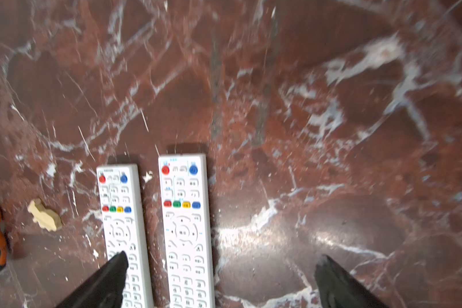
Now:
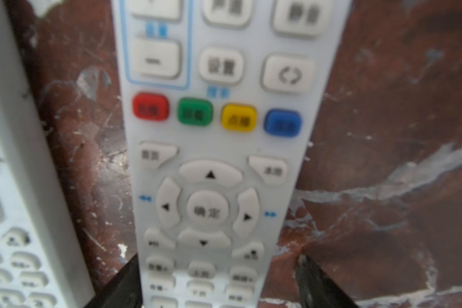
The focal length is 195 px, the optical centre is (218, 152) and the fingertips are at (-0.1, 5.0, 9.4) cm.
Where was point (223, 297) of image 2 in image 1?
[193, 271]
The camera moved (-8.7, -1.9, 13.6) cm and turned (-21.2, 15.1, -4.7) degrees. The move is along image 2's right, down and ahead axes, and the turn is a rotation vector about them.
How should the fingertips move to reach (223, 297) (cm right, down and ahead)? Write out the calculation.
In image 1: (193, 271)
Lens distortion: small
Corrected for the turn = (193, 271) rotated by (21.2, -15.1, 4.7) degrees = (138, 187)
Parallax in y = 187 - 297 = -110 px
Pixels from centre = 187 - 152 = 35 px
Depth = (focal length * move down - pixels from centre * move ahead) / parallax = (195 * (-1.9) - 35 * 13.6) / (-110) = (-370.5 - 476) / (-110) = -846.5 / (-110) = 7.7 cm
Right of the camera ~ 0.2 cm
Down from the camera ~ 5.4 cm
From the fingertips = (right, down, depth) - fingertips = (0.2, 5.4, 7.7) - (-0.1, 5.0, 9.4) = (0.3, 0.4, -1.7) cm
Is that point where the fingertips would close? yes
